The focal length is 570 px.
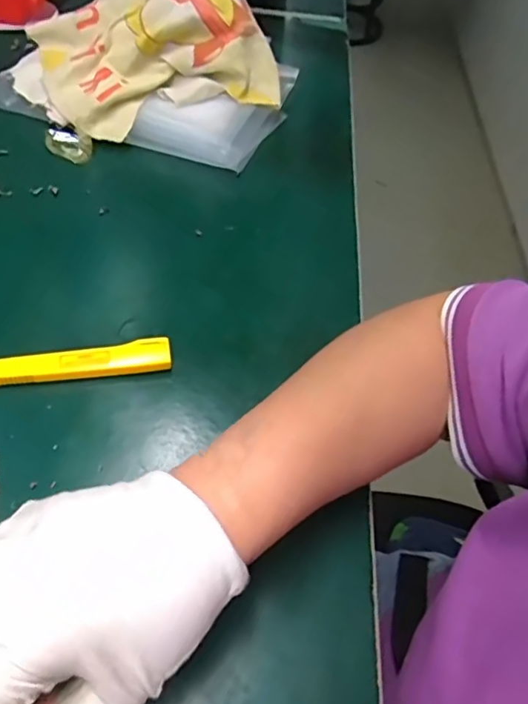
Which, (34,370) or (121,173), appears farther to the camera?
(121,173)

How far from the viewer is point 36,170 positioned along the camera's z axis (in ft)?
1.509

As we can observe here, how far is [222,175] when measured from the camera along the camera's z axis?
1.567ft

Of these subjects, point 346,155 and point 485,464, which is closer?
point 485,464

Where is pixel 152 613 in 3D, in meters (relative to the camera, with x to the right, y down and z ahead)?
(-0.041, 0.094, 0.202)

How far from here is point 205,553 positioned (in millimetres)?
219

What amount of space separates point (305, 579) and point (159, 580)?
0.109m

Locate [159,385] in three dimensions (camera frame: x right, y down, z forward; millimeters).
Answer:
(-67, 21, 355)

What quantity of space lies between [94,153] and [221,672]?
1.331 ft

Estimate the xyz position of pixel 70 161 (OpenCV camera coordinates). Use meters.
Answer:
(-0.164, -0.160, 0.465)

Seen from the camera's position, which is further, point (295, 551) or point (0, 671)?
point (295, 551)

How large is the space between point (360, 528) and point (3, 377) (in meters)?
0.228

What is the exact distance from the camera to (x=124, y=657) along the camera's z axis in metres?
0.193

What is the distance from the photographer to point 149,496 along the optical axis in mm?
231

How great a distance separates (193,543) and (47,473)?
132 millimetres

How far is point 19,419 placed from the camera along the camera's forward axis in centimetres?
32.7

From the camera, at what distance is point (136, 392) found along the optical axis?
0.348m

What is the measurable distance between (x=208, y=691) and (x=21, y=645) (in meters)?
0.112

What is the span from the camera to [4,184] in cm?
44.9

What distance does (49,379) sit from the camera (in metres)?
0.340

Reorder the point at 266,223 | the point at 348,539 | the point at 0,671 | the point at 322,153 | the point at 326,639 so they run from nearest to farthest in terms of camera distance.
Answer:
1. the point at 0,671
2. the point at 326,639
3. the point at 348,539
4. the point at 266,223
5. the point at 322,153

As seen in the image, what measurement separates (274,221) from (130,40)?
0.690ft

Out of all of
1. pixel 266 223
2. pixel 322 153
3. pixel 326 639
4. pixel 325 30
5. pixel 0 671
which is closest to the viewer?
pixel 0 671
